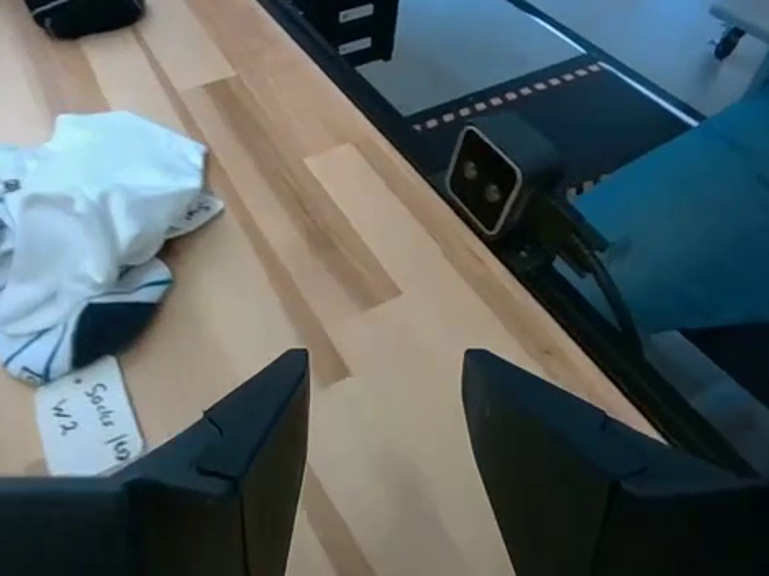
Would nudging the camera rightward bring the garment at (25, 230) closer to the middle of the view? no
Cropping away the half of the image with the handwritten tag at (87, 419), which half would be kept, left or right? right
